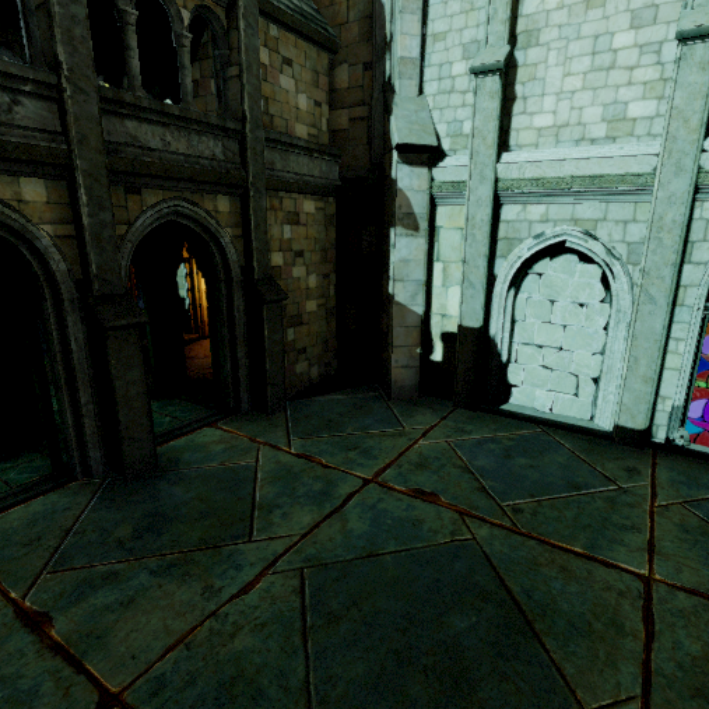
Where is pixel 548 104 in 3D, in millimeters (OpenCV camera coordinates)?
(3806, -4883, 8494)

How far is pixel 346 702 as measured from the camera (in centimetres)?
400

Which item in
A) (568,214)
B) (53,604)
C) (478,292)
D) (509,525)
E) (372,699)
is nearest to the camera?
(372,699)

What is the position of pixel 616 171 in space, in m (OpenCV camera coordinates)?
(4.74, -3.31, 7.82)

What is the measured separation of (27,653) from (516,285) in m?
9.62

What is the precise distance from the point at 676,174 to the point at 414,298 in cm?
540

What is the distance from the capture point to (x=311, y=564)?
223 inches

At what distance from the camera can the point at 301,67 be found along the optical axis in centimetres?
998

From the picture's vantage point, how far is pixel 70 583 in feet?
17.8

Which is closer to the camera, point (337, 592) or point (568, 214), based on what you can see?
point (337, 592)

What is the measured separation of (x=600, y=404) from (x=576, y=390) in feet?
1.85

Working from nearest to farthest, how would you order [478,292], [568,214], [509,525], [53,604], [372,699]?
[372,699] → [53,604] → [509,525] → [568,214] → [478,292]

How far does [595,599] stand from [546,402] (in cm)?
545

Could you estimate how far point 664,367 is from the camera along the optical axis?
26.7 ft

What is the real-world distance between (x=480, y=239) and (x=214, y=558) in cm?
759

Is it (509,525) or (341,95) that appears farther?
(341,95)

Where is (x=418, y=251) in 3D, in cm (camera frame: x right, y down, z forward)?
(149, -237, 1013)

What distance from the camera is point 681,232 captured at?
7.35 m

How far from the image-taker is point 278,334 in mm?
9896

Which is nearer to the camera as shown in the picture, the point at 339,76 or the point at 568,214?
the point at 568,214

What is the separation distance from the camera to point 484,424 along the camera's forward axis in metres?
9.62

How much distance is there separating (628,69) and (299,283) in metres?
7.69

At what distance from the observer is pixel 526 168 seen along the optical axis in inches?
341
